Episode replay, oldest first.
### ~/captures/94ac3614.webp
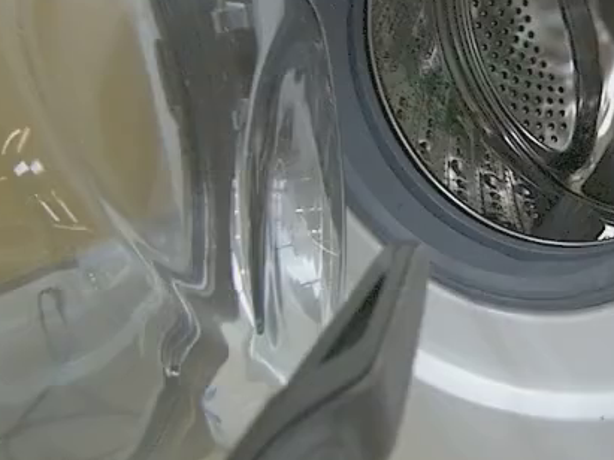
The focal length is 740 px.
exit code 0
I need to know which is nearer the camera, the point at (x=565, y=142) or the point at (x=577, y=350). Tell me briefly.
The point at (x=577, y=350), by the look of it.

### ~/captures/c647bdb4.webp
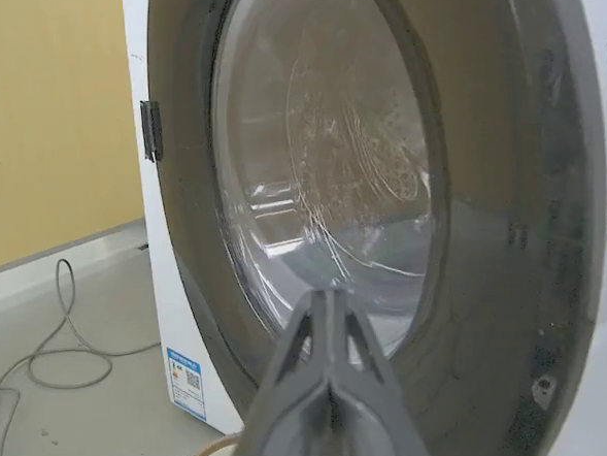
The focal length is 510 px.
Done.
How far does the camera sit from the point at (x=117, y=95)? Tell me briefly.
Around 46.4 in.

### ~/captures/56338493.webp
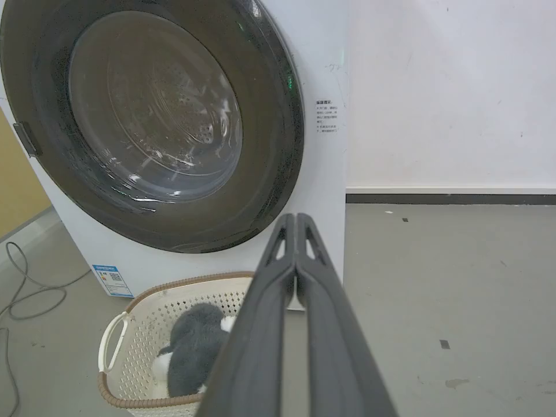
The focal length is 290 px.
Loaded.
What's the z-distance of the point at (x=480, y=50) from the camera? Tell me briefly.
It's roughly 28.4 in from the lens.

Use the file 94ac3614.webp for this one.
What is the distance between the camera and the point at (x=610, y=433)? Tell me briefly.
Close to 19.0 in.

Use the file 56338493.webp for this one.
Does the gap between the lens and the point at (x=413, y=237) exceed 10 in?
yes

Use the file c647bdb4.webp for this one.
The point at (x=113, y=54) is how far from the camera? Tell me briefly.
Approximately 45.2 in.

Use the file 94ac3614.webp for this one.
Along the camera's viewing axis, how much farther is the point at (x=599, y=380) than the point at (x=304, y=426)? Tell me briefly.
Roughly 16.1 in.

